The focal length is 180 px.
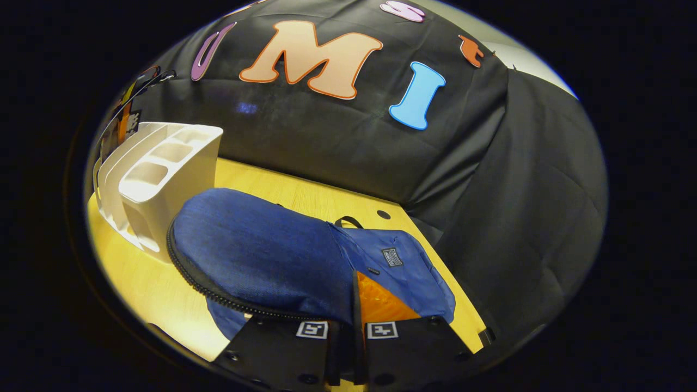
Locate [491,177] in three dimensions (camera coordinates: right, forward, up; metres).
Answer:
(0.676, 0.626, 0.130)

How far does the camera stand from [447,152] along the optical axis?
0.606 m

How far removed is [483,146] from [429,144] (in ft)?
1.140

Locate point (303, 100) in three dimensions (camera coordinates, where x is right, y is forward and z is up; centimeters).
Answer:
(-13.4, 42.0, 33.1)

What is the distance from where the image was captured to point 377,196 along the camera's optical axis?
689mm

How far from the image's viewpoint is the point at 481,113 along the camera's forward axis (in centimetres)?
51.0

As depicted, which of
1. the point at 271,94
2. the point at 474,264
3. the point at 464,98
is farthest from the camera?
the point at 474,264

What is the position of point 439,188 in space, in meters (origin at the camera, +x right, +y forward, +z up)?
(0.400, 0.704, 0.066)

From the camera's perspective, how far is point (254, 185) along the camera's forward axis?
44.6 cm

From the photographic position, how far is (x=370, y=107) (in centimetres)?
46.1

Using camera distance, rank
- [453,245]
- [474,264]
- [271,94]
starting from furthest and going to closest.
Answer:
[453,245] → [474,264] → [271,94]

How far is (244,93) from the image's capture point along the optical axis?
1.183ft

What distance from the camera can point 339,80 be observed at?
1.276 feet

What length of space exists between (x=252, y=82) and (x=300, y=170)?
385 millimetres

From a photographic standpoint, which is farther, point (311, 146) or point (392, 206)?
point (392, 206)

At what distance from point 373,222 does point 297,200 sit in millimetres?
241

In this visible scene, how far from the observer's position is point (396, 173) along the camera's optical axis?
0.628 metres

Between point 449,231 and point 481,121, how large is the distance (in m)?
0.659

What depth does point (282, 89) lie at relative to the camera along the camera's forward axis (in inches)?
15.01

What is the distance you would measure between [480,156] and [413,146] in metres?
0.411

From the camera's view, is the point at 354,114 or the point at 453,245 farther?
the point at 453,245

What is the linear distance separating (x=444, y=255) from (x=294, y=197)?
847 mm
